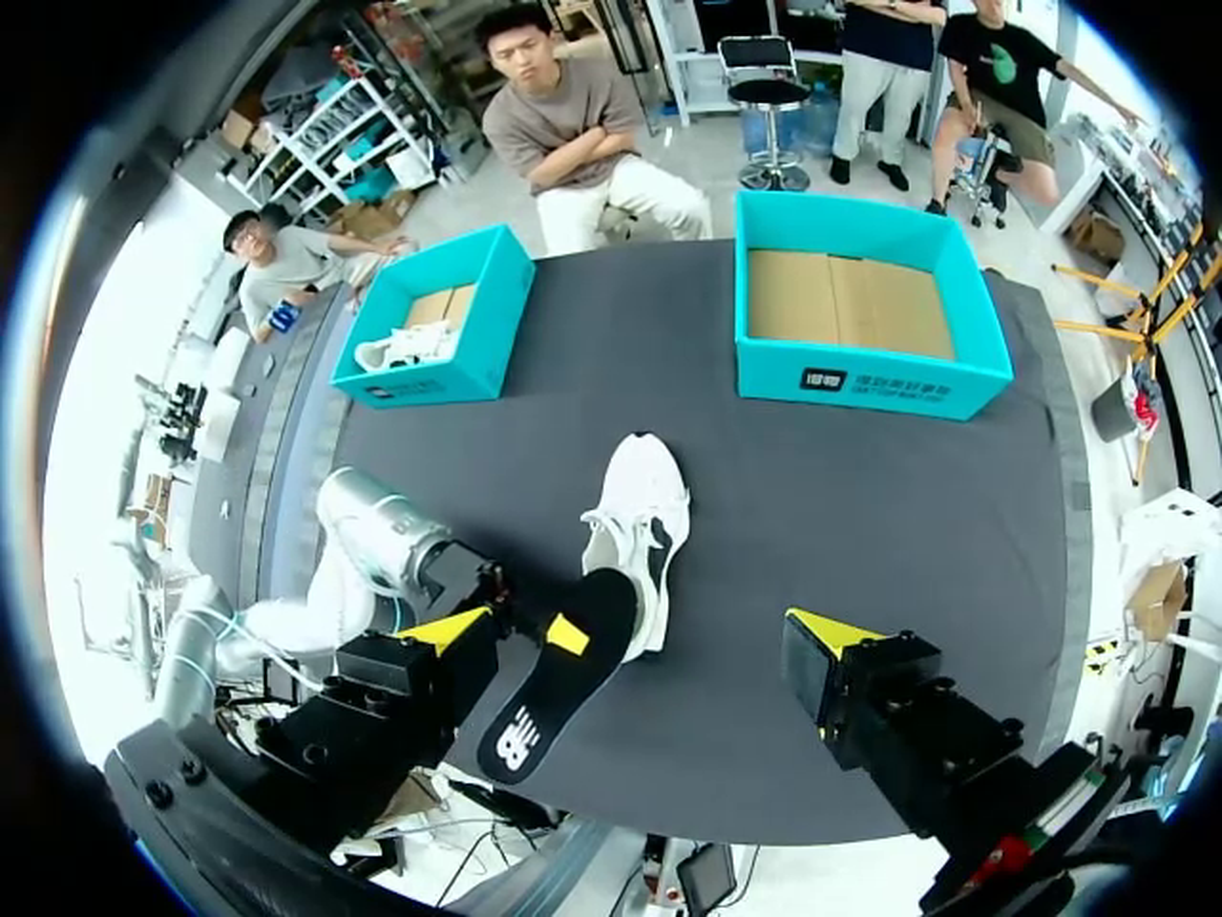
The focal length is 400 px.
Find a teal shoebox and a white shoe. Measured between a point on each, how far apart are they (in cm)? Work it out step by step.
Teal shoebox: at (863, 306), depth: about 53.5 cm
White shoe: at (638, 524), depth: about 45.4 cm
Difference across the image: about 48.5 cm
Depth difference = 53.5 - 45.4 = 8.1 cm
Straight-line distance = sqrt(difference across the image^2 + depth difference^2) = sqrt(48.5^2 + 8.1^2) = 49.2 cm
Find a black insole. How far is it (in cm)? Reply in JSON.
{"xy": [600, 610], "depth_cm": 39.8}
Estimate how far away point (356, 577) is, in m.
0.379
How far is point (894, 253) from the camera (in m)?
0.514
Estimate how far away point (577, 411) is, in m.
0.608
